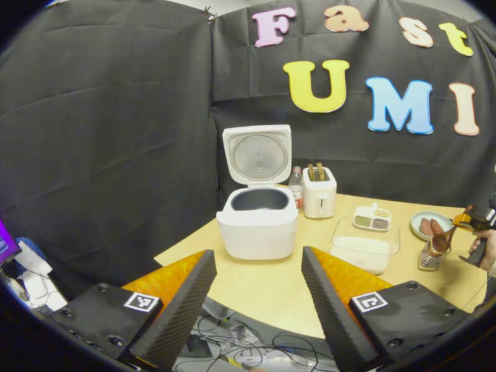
Would a ruler show the white toaster as wider than 6 centimeters? yes
Of the white toaster and the table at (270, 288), which one is farther from the camera? Comparing the white toaster and the table, the more distant object is the white toaster.
What's the depth to the small bottle? From where the picture was taken, the small bottle is about 84.7 centimeters away.
Between the white toaster at (319, 193) and the table, what's the distance? In the real scene, the white toaster and the table are separated by 46.6 centimeters, point to point.
